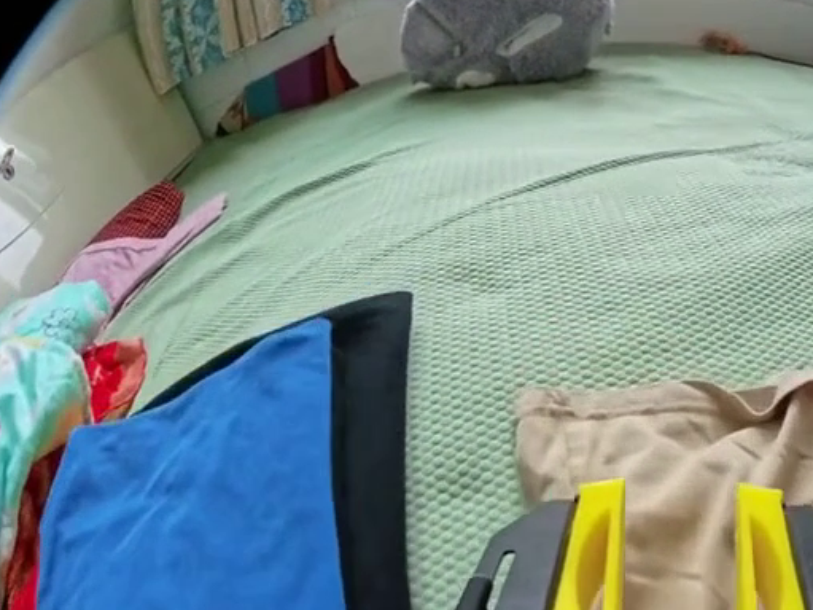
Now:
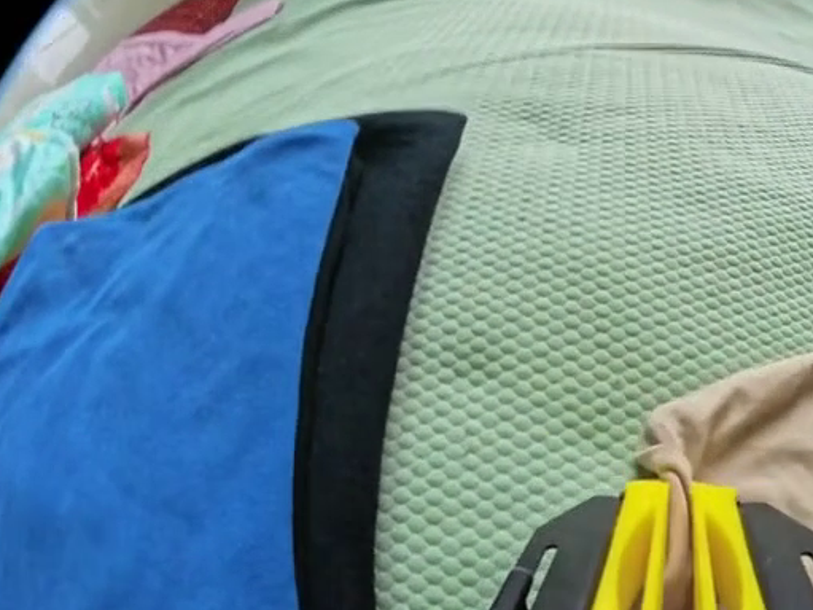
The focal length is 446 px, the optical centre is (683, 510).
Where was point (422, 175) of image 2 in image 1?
[391, 351]
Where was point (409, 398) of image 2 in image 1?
[419, 522]
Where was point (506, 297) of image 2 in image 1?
[475, 428]
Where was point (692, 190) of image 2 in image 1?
[601, 302]
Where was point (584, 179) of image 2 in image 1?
[515, 320]
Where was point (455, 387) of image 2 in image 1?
[452, 506]
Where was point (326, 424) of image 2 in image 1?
[361, 550]
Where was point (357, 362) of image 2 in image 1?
[375, 502]
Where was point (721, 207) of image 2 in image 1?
[627, 309]
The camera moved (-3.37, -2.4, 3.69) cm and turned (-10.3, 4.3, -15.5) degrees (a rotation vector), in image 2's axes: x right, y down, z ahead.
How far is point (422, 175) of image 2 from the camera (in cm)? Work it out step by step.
Same point in image 1: (391, 351)
Lens distortion: too large to triangulate
Depth ≈ 15.1 cm
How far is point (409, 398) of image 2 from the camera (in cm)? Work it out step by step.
Same point in image 1: (419, 522)
Lens distortion: too large to triangulate
Depth ≈ 15.2 cm
